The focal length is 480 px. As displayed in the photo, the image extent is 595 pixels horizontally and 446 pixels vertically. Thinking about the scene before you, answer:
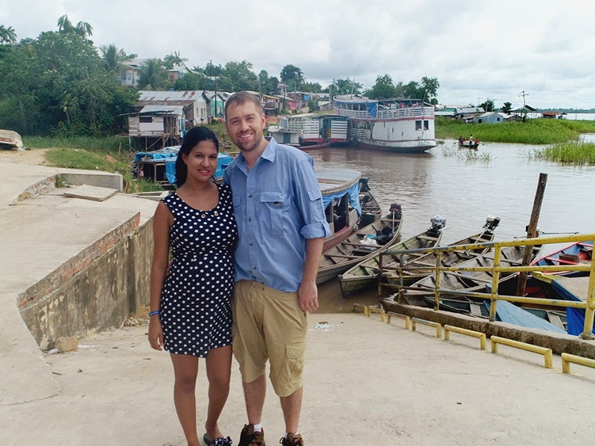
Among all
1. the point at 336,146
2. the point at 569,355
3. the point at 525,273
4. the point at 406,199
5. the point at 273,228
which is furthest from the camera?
the point at 336,146

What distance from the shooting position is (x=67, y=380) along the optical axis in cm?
311

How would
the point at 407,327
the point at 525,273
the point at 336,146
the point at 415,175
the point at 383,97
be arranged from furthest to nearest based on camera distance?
1. the point at 383,97
2. the point at 336,146
3. the point at 415,175
4. the point at 525,273
5. the point at 407,327

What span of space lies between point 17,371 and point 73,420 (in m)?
0.68

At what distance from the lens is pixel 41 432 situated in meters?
2.34

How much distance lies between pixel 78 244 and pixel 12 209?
2.67 m

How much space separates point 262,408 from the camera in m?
2.57

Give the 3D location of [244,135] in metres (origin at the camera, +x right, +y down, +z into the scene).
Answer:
(-0.25, -0.41, 2.24)

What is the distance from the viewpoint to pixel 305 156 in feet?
7.70

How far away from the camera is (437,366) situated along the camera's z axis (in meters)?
3.73

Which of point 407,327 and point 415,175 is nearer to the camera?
point 407,327

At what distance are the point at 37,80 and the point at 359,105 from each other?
89.6 ft

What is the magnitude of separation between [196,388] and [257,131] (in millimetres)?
1944

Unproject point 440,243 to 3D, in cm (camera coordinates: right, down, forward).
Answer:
(378, 55, 1285)

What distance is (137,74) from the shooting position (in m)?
47.2

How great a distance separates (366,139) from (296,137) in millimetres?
7333

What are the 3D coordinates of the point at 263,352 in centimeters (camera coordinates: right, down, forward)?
(-17, 64, 236)

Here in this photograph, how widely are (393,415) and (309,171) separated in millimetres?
1422

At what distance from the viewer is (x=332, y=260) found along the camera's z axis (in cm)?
1128

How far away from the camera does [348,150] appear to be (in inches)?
1753

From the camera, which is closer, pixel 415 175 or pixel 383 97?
pixel 415 175

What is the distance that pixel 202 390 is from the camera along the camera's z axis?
3247 millimetres

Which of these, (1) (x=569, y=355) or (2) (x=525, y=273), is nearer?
(1) (x=569, y=355)
